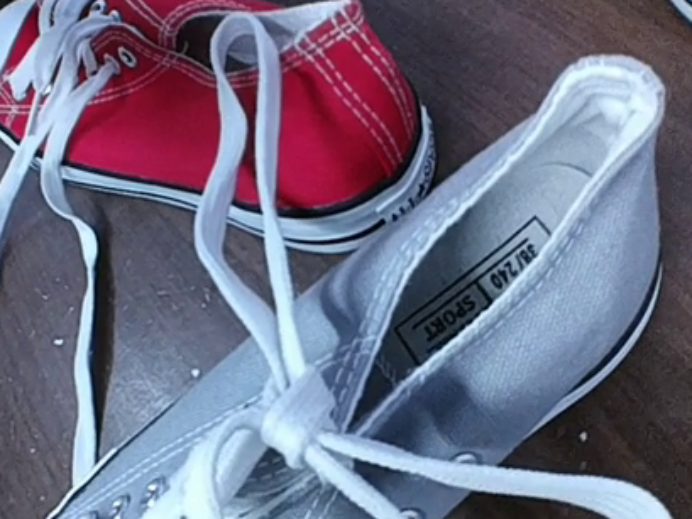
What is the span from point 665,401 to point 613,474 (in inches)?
0.98

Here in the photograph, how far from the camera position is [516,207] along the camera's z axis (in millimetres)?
123

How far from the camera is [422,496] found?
115 millimetres

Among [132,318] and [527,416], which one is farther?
[132,318]

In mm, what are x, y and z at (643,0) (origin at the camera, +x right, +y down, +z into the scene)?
(110, -94, 177)

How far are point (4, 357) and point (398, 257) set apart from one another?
20.5 centimetres

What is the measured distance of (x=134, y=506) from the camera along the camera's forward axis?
13.0 centimetres

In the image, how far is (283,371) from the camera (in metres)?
0.100

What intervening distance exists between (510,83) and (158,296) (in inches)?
5.83

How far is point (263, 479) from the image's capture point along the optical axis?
109mm

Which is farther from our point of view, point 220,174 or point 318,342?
point 220,174

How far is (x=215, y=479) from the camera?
9.7 cm

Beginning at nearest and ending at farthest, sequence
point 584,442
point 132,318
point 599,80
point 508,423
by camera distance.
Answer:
1. point 599,80
2. point 508,423
3. point 584,442
4. point 132,318

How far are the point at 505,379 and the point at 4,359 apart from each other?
0.725 feet

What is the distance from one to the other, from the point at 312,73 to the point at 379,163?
0.032 m

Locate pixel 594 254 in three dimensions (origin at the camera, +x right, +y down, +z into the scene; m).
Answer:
(0.049, -0.001, 0.106)

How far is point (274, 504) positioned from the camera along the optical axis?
0.360 ft

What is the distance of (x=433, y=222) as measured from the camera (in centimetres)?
11.3

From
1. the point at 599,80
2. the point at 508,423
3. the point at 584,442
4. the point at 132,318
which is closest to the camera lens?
the point at 599,80

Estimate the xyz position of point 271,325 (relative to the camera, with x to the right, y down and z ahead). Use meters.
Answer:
(-0.014, 0.012, 0.108)

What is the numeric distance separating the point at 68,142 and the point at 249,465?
0.159 meters

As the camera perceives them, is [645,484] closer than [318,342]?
No

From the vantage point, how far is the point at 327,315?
0.118 metres
